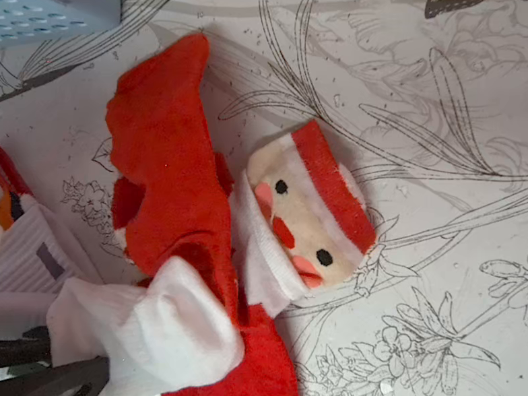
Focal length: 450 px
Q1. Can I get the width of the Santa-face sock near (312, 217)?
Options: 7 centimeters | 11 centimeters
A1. 7 centimeters

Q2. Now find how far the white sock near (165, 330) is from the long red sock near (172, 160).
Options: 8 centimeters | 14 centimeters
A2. 8 centimeters

